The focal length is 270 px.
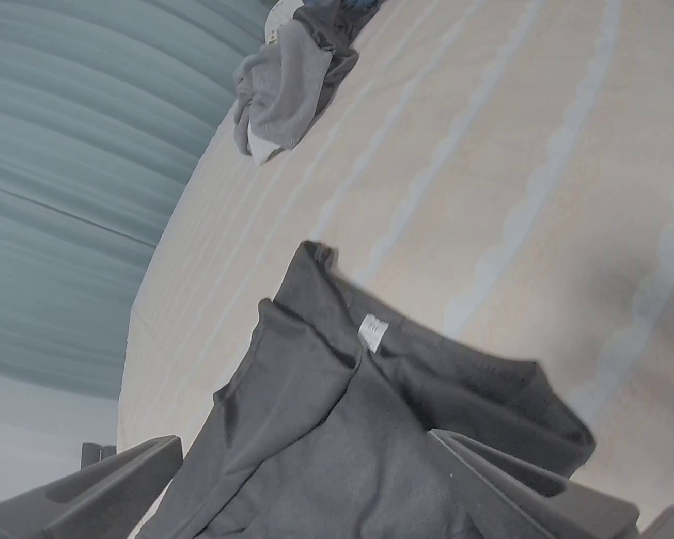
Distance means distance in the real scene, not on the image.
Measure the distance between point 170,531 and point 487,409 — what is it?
1.301ft

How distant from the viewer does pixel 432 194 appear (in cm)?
17.8

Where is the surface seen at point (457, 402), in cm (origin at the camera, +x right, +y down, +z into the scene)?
(5.7, 5.9, 10.9)

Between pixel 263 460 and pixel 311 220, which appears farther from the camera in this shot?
pixel 311 220

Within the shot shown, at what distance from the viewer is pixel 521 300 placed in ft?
0.391

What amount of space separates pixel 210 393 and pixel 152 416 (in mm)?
298

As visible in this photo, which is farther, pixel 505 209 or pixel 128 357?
pixel 128 357

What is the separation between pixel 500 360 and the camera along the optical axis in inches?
4.51

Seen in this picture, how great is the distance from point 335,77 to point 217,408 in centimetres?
42.5

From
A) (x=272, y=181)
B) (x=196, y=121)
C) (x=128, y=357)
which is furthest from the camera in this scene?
(x=196, y=121)

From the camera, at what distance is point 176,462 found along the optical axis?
6.8cm

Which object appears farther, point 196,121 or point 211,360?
point 196,121

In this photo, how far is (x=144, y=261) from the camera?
139.9 centimetres

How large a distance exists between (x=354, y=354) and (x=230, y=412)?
14.8cm

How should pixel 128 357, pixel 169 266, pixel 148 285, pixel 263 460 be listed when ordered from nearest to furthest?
pixel 263 460
pixel 169 266
pixel 128 357
pixel 148 285

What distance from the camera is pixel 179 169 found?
50.46 inches

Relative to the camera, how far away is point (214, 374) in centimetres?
28.9

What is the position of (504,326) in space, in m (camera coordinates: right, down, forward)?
(0.083, 0.025, 0.120)

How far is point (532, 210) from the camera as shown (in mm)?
129

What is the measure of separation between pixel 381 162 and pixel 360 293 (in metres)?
0.116

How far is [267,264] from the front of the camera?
29.1 centimetres

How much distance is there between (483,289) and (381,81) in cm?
25.7

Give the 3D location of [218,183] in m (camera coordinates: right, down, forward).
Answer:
(-0.281, -0.215, 0.603)
